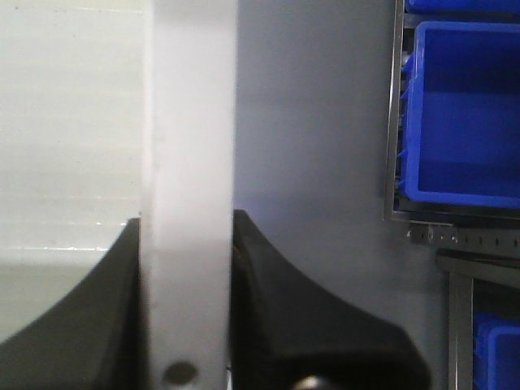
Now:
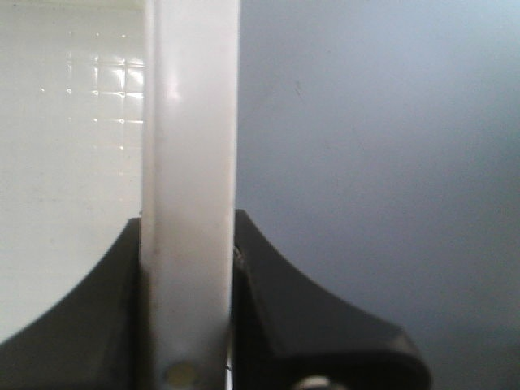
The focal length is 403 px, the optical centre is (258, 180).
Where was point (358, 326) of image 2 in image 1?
on the gripper
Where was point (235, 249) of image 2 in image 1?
[235, 248]
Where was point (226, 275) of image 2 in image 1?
[225, 275]
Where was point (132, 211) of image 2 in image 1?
[132, 212]
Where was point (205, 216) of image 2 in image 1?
[204, 216]
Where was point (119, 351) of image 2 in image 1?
on the gripper
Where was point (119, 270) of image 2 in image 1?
on the gripper
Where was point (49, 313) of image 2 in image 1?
on the gripper
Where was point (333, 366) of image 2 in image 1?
on the gripper
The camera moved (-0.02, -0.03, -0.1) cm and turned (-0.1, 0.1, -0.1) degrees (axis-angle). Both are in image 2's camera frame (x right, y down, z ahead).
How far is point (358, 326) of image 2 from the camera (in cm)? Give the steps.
Same point in image 1: it moves with the camera, so can't triangulate
Estimated depth ≈ 6.3 cm
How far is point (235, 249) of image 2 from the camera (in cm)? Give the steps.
Same point in image 1: (235, 248)
Lens distortion: small
With the camera's turn undone = (235, 248) rotated by (0.1, -0.1, 0.1) degrees = (234, 247)
Shift in y = 247 - 249 = -2 px, too small to triangulate
Estimated depth ≈ 9.9 cm
